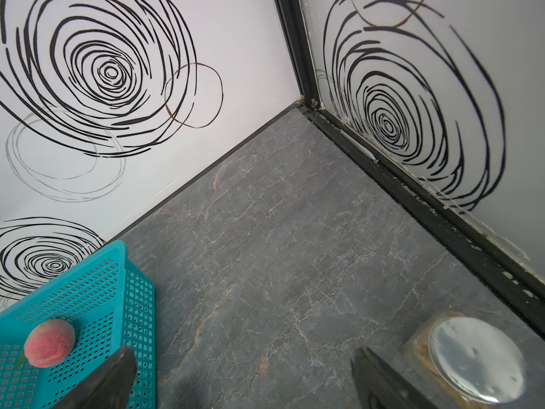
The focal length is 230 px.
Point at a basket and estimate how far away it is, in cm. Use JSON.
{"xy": [100, 295], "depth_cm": 44.1}
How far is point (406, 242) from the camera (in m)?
0.28
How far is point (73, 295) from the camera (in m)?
0.43
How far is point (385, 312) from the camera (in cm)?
26.0
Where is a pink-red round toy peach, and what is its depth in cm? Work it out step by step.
Pixel: (50, 341)
Opposite edges: (34, 328), (64, 358)
Size in the image = √((64 − 34)² + (358 − 328)²) = 42 px
Actual size ≈ 7.4 cm
Depth = focal length × actual size ÷ size in the image = 230 × 7.4 ÷ 42 = 40.5 cm
